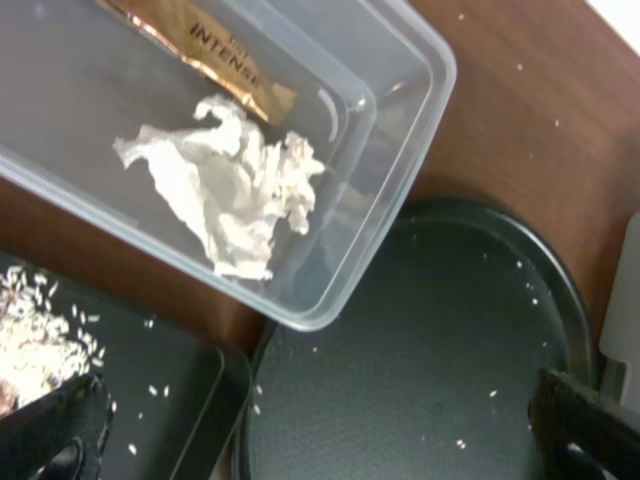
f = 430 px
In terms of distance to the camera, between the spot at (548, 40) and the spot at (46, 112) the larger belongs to the spot at (548, 40).
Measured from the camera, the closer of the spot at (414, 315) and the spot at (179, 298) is the spot at (179, 298).
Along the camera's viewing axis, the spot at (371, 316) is 34.6 cm out.
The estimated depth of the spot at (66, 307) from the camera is 25.8 cm.
